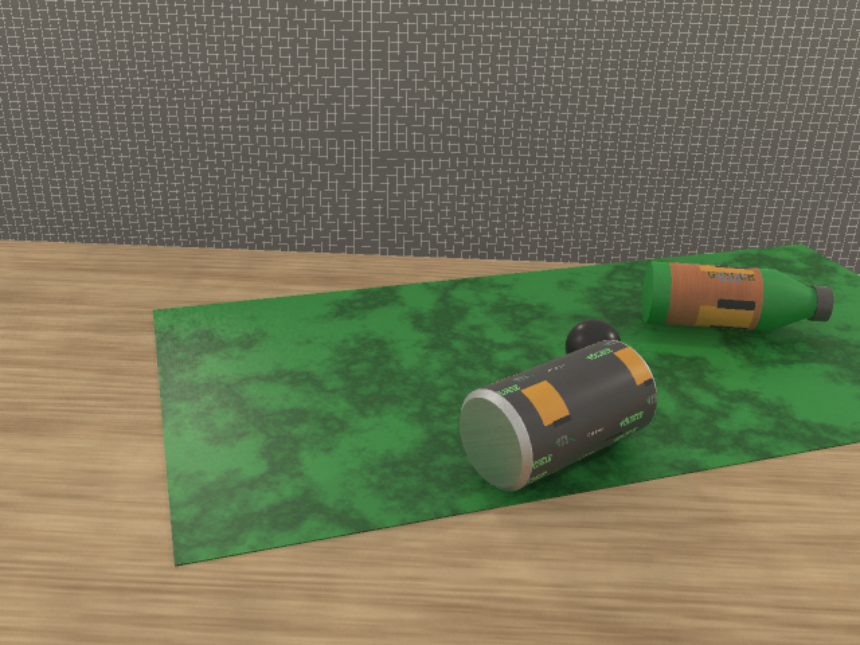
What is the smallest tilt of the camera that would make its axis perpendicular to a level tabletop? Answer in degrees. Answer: 63
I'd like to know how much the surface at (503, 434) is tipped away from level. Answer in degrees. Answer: 90
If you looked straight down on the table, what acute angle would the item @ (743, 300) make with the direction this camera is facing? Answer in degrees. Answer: 85
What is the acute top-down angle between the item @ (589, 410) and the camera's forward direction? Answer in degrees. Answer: 51
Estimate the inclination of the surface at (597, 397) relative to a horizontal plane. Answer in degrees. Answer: 48
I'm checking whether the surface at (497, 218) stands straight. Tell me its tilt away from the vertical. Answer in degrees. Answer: 0
